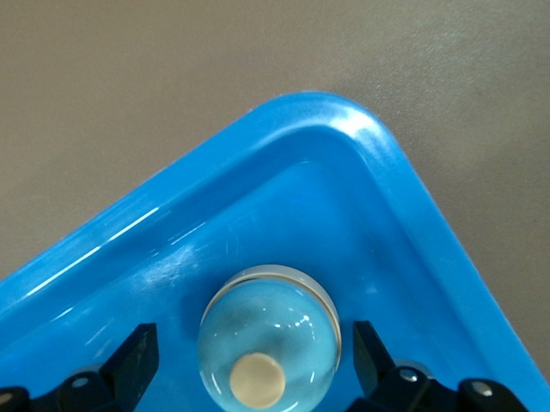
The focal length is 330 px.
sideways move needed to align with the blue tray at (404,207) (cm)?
Right 5.8 cm.
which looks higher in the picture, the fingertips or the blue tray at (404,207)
The blue tray at (404,207).
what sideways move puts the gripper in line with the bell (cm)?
Right 0.7 cm.
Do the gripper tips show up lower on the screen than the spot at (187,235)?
Yes.
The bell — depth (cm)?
12.6 cm.
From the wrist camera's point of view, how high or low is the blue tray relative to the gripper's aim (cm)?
Up 6.4 cm.
